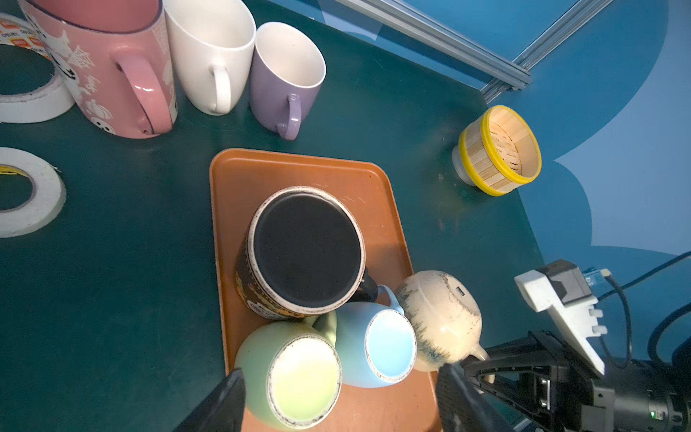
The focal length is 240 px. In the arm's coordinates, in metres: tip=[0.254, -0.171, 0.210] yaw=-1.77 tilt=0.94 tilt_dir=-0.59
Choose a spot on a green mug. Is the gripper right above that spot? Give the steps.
Green mug: at (295, 373)
Where the gripper would land: (275, 354)
Offset right in the picture ≈ 0.015 m
Offset up in the picture ≈ -0.012 m
Picture right, in the arm's axes = (cos(yaw), sin(yaw)) = (cos(-1.77), sin(-1.77)) = (-0.198, -0.980)
Picture up, in the arm's axes = (-sin(yaw), cos(yaw)) = (0.980, -0.198)
Move = offset right * picture right + offset up * picture up = 0.015 * (-0.198, -0.980) + (-0.012) * (0.980, -0.198) = (-0.015, -0.012) m
Target = tip + move = (0.254, -0.171) + (-0.015, -0.012) = (0.239, -0.183) m
Distance to move = sqrt((-0.015)^2 + (-0.012)^2) = 0.019 m
Lined up (within 0.02 m)? 0.019 < 0.02, so yes
